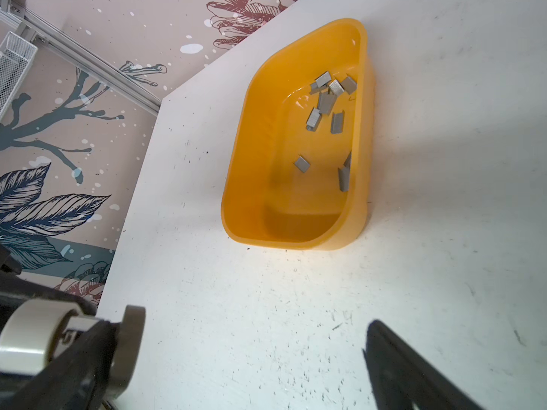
Seen from the wrist camera, the yellow tray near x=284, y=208 is offset from the fingertips by 0.060m to the right.
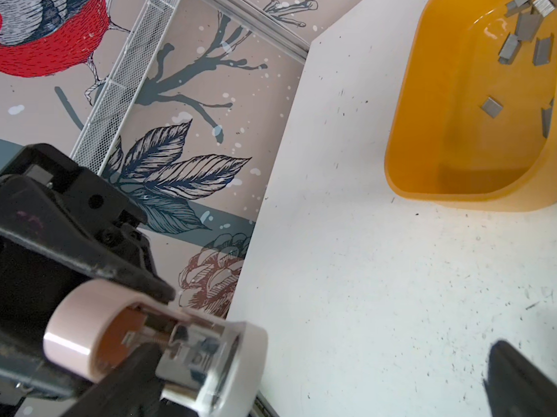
Seen from the wrist camera, the yellow tray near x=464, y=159 is offset from the fingertips by 0.146m to the right.
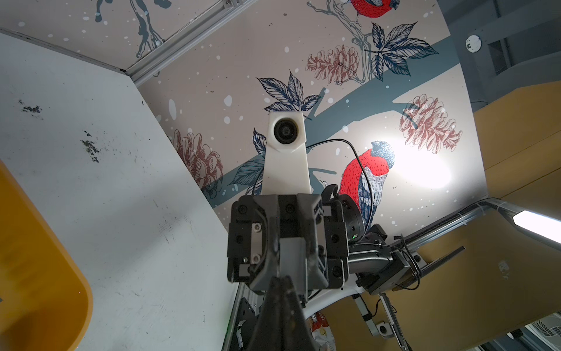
Seen from the wrist camera, the yellow tray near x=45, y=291 is offset from the fingertips by 0.263m to the left.
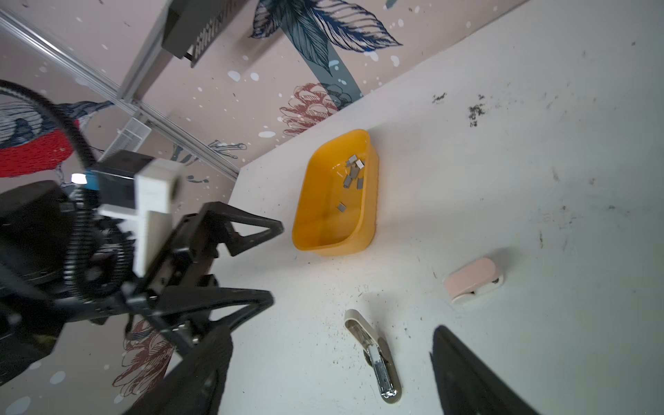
Seen from the wrist camera, the pale pink mini stapler is offset from the fingertips by 0.169m to the right.
